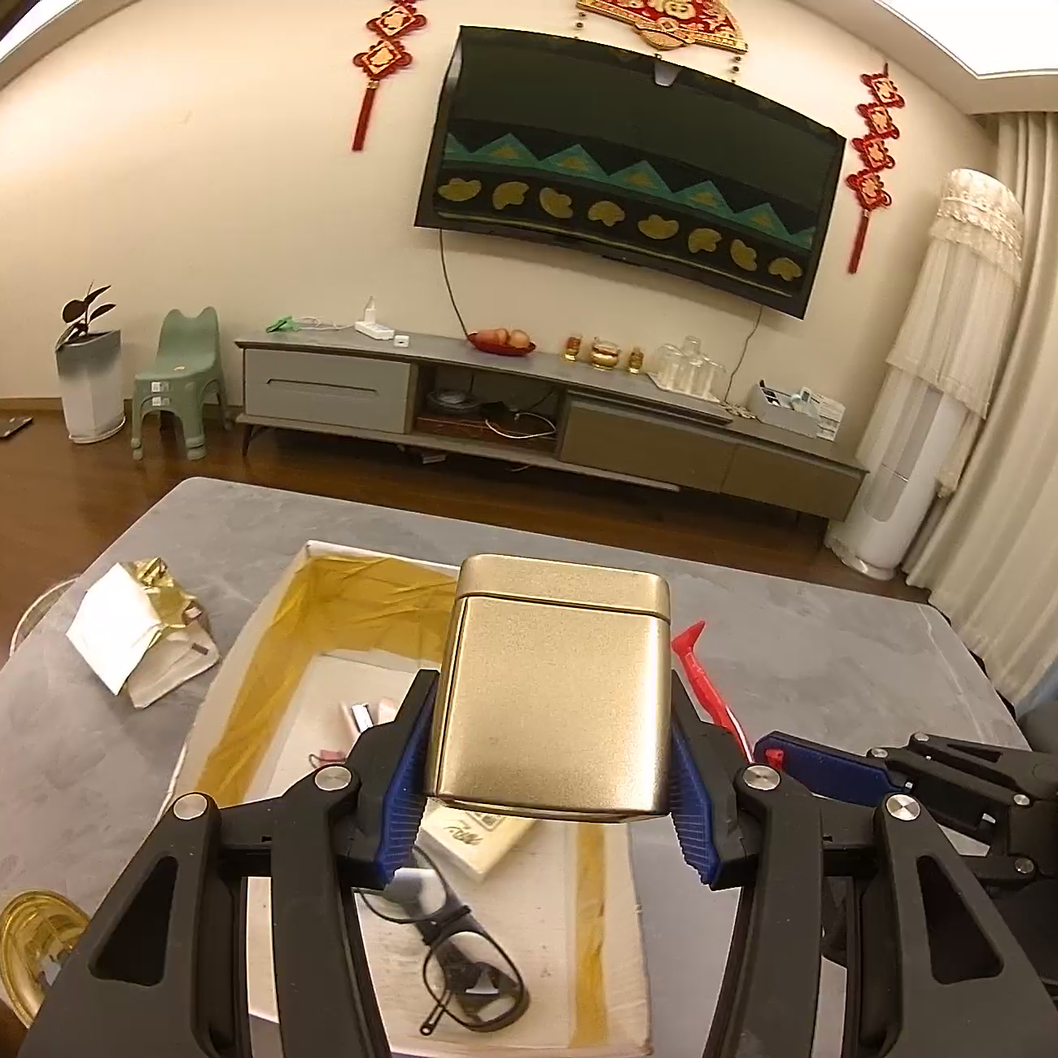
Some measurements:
| closer to viewer the small card box seen at column 478, row 838 vs the square gold tin seen at column 550, row 688 | the square gold tin |
| width of the square gold tin seen at column 550, row 688 | 4.5 centimetres |
| the white box seen at column 220, row 699 camera distance | 22.7 centimetres |
